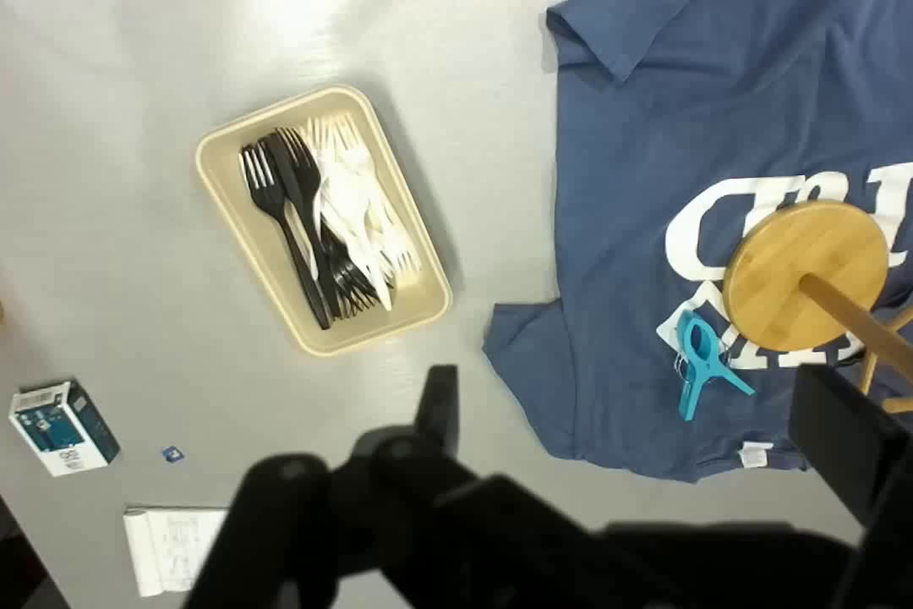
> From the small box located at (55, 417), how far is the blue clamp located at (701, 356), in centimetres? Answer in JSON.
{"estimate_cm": 67.6}
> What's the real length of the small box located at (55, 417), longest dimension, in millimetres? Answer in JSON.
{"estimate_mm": 102}
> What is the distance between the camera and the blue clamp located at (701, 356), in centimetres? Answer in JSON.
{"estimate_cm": 67.4}
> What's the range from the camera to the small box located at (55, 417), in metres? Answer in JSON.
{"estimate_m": 0.634}
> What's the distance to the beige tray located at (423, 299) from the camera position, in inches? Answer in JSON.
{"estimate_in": 23.7}
